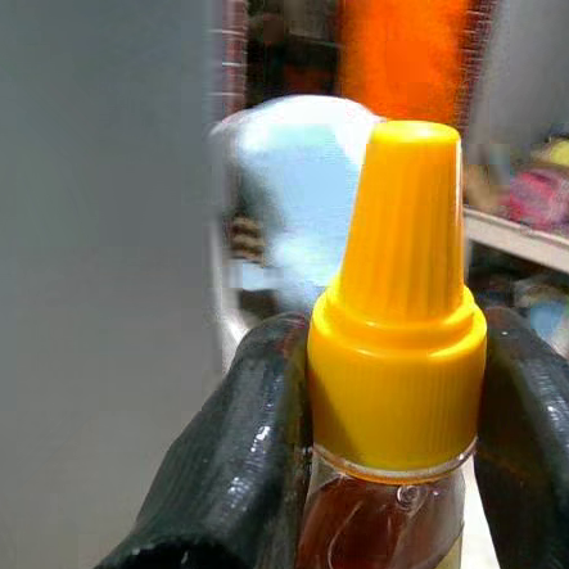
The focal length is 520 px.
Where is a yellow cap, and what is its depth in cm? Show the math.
Location: (398, 324)
Edge pixels: (391, 473), (407, 122)
Apparent span = sqrt((407 - 391)^2 + (473 - 122)^2) = 351 px
Actual span ≈ 5.1 cm
Depth = focal length * actual span / apparent span = 520 * 5.1 / 351 = 7.6 cm
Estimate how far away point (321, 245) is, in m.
0.860
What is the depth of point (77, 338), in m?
0.428
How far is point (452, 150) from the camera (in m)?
0.070
